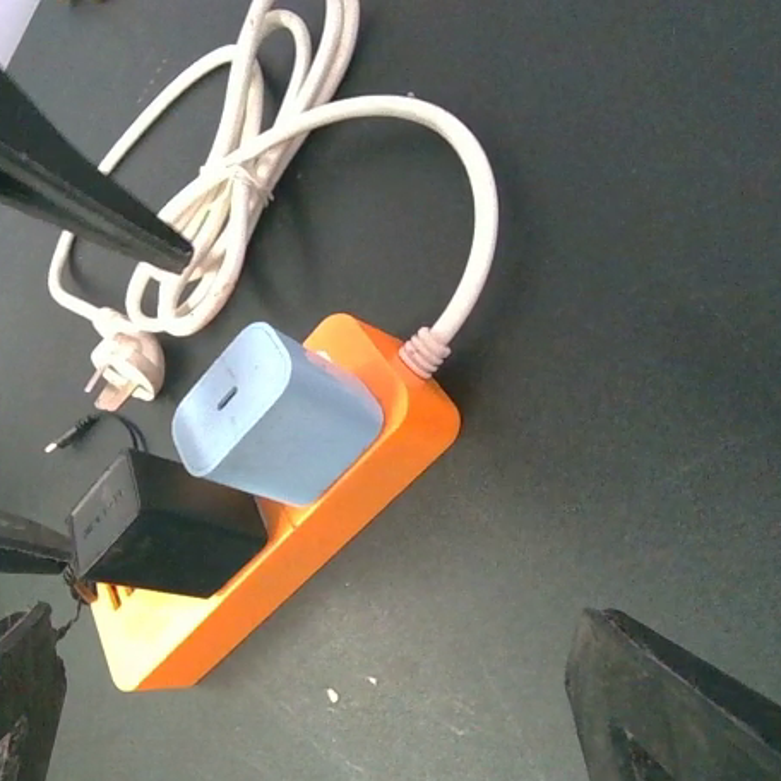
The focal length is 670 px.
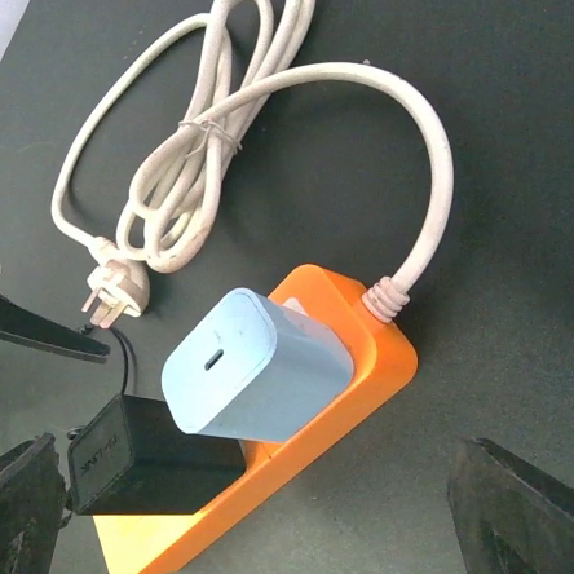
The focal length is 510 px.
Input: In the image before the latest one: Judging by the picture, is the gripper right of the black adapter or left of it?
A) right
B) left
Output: A)
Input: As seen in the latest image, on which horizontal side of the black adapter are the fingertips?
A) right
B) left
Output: A)
